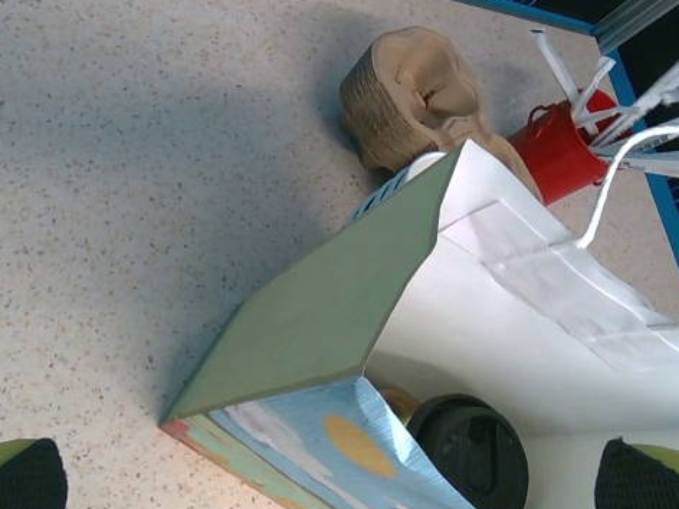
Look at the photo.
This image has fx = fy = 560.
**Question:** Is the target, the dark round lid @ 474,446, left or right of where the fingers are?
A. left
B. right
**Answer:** B.

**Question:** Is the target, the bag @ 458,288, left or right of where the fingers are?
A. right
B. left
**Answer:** A.

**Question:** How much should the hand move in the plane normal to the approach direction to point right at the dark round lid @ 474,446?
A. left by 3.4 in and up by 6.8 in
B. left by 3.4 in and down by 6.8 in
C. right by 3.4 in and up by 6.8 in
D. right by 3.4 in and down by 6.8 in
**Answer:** D.

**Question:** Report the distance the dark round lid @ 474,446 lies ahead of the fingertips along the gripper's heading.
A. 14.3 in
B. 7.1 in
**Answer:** B.

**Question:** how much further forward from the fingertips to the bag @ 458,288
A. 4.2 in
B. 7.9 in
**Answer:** B.

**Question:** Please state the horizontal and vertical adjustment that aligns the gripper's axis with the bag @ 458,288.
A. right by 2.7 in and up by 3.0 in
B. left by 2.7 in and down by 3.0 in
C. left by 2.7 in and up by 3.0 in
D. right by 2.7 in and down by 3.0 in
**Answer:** D.

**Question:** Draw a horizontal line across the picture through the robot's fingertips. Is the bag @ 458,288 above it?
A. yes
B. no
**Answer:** A.

